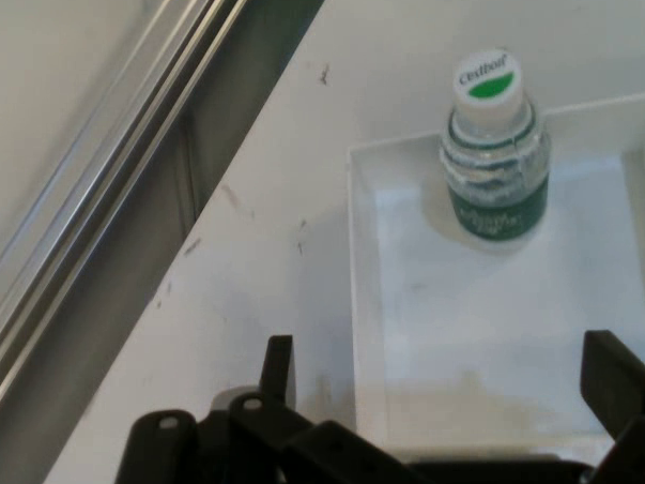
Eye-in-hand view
(1) What depth would a depth sensor at the camera report for point (319,32) (millimetres)? Tell me briefly.
Solution: Approximately 575 millimetres.
(2) What's the depth to point (395,428) (millimetres)? Tell me briefly.
Solution: 449 millimetres, roughly.
(3) I want to know how far point (319,32) is from point (100,118). Report lengths in millimetres. Tell me briefly.
Solution: Estimated: 234 millimetres.
(4) which is nearer, point (140,362) or point (584,255)
Tell me briefly.
Solution: Point (584,255).
(5) What is the true 3D distance from point (309,329) to point (140,362) (millimetres)? Tell me briefly.
Solution: Somewhere around 147 millimetres.
(6) So how far away from us is point (100,118) in this picture (millimetres)? Tell me briefly.
Solution: The camera is 638 millimetres from point (100,118).
(7) Next: point (309,329) or point (503,217), which is closer to the camera? Tell me briefly.
Solution: Pretty sure it's point (503,217).
(8) Please determine how far apart point (584,255) and point (395,428) are. Report lengths in millimetres. Tell me briefly.
Solution: Looks like 176 millimetres.
